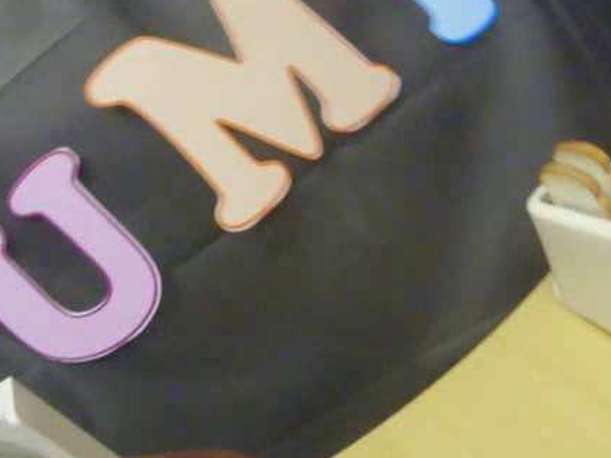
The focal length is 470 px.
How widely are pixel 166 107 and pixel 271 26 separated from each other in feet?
0.684

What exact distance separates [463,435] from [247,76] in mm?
567

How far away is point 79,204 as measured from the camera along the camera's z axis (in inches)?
20.93

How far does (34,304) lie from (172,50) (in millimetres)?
440

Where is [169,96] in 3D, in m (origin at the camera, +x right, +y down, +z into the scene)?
(-0.159, -0.199, 0.553)

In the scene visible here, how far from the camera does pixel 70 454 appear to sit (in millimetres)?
197

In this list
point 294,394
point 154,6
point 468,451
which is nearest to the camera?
point 468,451

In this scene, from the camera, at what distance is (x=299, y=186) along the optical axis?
61.1 centimetres

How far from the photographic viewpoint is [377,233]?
25.50 inches

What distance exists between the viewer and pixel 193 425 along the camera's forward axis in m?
0.604

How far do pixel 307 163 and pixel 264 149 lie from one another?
6.1cm

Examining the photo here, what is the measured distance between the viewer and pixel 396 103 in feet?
2.100

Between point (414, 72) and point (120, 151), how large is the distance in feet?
1.488

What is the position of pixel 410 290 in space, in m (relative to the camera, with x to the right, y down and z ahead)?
(0.163, 0.093, 0.672)

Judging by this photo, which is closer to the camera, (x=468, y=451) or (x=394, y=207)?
(x=468, y=451)

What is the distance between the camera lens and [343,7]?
61.6 centimetres

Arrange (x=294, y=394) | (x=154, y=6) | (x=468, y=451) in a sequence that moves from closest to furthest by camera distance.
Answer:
1. (x=468, y=451)
2. (x=154, y=6)
3. (x=294, y=394)

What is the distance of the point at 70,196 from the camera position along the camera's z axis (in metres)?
0.528

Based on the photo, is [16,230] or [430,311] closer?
[16,230]

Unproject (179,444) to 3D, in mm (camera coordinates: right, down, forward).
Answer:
(-172, 371, 601)

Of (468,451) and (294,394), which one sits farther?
(294,394)

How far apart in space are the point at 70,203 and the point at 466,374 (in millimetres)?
594

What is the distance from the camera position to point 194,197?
0.572 m
